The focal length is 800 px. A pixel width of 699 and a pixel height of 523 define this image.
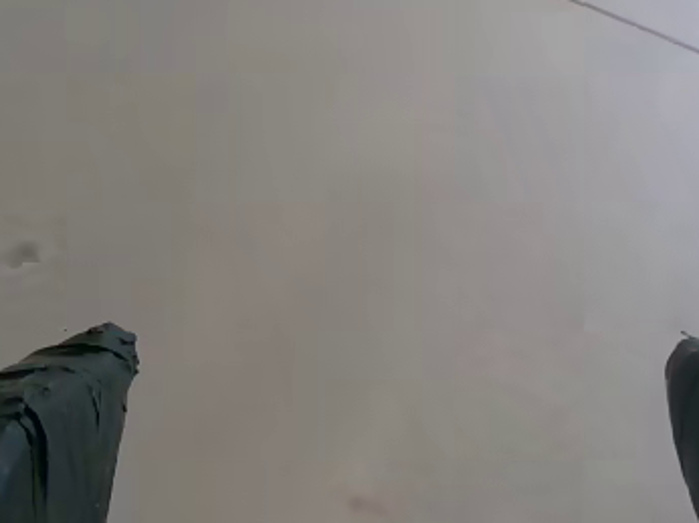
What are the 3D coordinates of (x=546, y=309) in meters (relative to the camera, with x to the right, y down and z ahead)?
(0.053, 0.013, 0.217)

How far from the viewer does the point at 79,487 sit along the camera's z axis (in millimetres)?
81

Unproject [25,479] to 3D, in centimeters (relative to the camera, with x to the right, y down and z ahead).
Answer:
(-2.8, 1.9, 6.7)

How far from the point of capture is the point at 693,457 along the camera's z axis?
0.096 m

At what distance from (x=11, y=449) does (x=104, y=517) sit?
0.090 ft

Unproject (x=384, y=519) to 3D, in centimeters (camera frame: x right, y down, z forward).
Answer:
(0.8, 5.7, 17.5)

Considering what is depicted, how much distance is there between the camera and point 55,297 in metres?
0.202

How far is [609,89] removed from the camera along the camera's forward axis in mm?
282

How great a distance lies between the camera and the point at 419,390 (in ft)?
0.646

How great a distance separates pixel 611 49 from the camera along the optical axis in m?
0.295

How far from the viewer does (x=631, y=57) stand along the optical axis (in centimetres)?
29.4

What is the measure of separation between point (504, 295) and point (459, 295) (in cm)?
1.2

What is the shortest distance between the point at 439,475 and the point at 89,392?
4.53 inches

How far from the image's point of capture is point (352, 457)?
18.4 cm

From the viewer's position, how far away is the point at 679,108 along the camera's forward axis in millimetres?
279
